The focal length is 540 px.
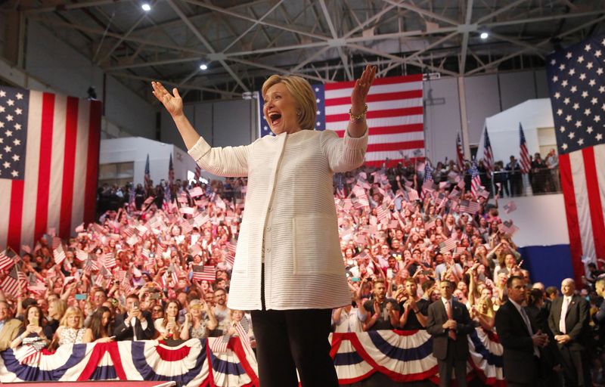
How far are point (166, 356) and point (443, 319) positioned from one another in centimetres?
303

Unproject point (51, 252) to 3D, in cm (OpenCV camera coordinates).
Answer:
(-540, 128, 1166)

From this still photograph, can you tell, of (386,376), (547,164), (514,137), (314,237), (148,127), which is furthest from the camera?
(148,127)

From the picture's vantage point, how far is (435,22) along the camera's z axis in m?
19.2

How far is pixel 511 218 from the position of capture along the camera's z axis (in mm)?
12562

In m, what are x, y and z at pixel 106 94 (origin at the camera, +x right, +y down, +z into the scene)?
(-7.68, -3.89, 21.23)

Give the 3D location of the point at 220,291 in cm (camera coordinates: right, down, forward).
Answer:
(-101, 121, 670)

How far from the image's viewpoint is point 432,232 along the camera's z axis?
9312 mm

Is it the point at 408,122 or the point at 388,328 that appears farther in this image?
the point at 408,122

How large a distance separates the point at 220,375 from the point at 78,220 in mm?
9335

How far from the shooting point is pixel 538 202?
41.0 ft

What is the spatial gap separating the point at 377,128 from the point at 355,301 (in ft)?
30.1

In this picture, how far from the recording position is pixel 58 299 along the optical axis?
7.29 meters

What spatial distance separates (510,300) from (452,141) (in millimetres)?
17719

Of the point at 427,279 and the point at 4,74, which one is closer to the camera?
the point at 427,279

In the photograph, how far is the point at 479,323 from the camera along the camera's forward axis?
6094mm

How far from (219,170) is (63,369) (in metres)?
5.34

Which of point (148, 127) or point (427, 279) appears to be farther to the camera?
point (148, 127)

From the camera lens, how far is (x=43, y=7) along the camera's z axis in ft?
54.0

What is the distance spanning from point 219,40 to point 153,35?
242 cm

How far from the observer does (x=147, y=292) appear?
7.07m

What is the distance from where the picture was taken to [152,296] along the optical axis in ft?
22.3

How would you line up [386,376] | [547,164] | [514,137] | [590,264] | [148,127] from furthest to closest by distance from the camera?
[148,127], [514,137], [547,164], [590,264], [386,376]
